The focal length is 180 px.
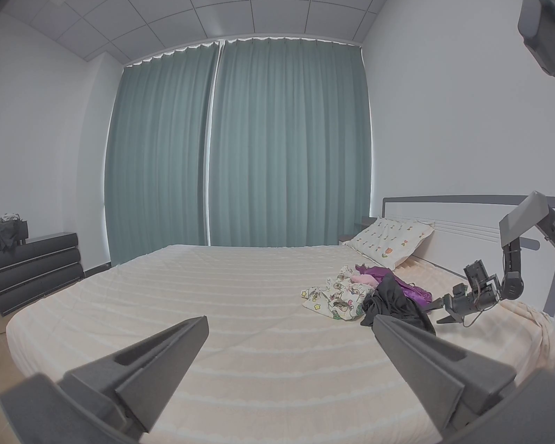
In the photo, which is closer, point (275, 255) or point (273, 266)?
point (273, 266)

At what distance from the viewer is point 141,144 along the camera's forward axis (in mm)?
1837

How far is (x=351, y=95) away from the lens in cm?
174.2

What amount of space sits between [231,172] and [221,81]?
113.3cm

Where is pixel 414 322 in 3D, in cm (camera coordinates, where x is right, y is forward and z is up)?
(40.7, 40.5, -29.7)

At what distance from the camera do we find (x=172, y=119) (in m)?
1.805

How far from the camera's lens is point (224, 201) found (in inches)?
74.44

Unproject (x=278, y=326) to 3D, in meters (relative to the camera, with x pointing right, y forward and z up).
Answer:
(0.000, 0.501, -0.317)

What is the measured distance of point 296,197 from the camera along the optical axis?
1.879 meters

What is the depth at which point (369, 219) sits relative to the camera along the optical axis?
1.763 meters

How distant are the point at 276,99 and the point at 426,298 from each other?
2144 mm

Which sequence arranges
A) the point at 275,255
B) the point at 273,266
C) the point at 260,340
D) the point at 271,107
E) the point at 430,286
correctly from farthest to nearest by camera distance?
the point at 271,107
the point at 275,255
the point at 273,266
the point at 430,286
the point at 260,340

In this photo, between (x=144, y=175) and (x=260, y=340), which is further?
(x=144, y=175)

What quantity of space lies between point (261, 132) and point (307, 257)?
1381mm

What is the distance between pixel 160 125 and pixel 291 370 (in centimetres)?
253.5

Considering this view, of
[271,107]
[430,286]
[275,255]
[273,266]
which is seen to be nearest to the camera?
[430,286]

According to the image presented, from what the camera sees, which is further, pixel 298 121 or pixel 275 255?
pixel 298 121

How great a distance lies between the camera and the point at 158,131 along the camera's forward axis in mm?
1820

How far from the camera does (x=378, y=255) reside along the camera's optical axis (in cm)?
105.1

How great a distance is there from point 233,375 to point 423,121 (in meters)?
1.664

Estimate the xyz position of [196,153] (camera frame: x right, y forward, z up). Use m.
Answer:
(-0.881, 1.836, 0.746)

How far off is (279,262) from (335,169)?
4.079 feet

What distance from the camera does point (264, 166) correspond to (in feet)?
6.078
